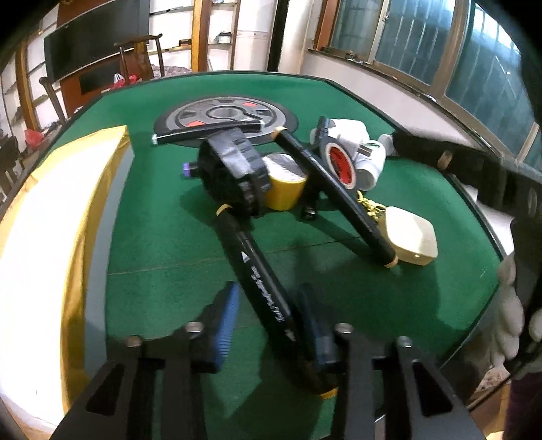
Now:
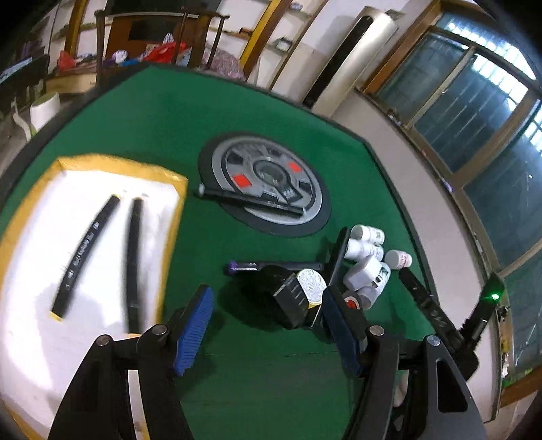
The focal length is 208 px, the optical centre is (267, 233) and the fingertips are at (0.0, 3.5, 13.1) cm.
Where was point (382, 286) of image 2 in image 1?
[381, 162]
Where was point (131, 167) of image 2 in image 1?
[83, 140]
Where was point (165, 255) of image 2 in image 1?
[107, 174]
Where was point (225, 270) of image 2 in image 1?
[181, 177]
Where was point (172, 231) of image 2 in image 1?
[116, 160]
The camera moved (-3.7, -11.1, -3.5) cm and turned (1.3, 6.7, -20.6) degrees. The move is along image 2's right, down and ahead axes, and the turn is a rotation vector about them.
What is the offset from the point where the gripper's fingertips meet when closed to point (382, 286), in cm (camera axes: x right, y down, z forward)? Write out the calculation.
Match in image 1: (381, 162)
Lens distortion: too large to triangulate
Depth by eye ≈ 26.1 cm
Right of the camera ≈ 16.7 cm
Down from the camera ≈ 7.7 cm
Offset = (right, down, depth) − fingertips = (16.7, 7.7, 26.1) − (0.0, 3.5, 13.1) = (16.7, 4.2, 13.0) cm
Between the fingers? no
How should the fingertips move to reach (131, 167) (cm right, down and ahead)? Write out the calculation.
Match in image 1: (83, 140)
Lens distortion: too large to triangulate
Depth by eye ≈ 17.7 cm
Right of the camera ≈ -14.3 cm
Down from the camera ≈ -6.9 cm
Offset = (right, down, depth) − fingertips = (-14.3, -6.9, 17.7) − (0.0, 3.5, 13.1) = (-14.3, -10.4, 4.6) cm
Between the fingers? no
